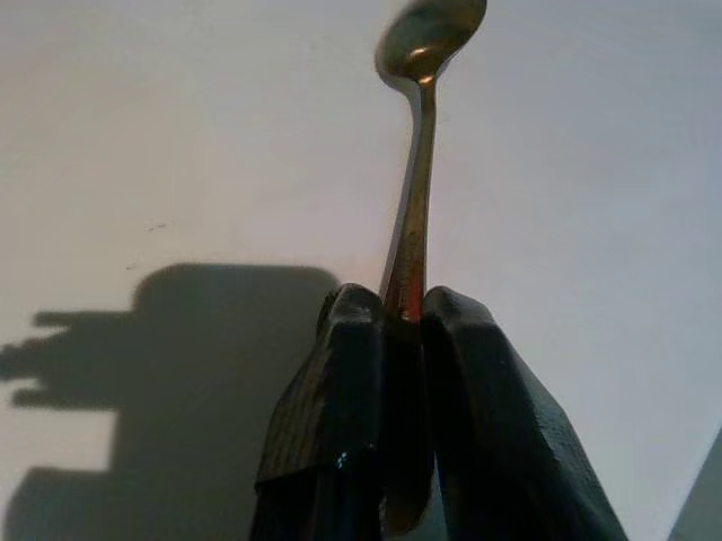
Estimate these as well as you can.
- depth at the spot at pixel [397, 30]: 167 mm
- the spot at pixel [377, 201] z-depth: 132 mm
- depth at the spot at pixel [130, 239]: 130 mm
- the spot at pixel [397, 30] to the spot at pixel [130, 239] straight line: 117 mm
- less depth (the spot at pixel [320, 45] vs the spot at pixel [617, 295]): the spot at pixel [617, 295]
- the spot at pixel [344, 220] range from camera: 129 mm
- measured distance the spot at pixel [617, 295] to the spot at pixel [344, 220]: 75 mm
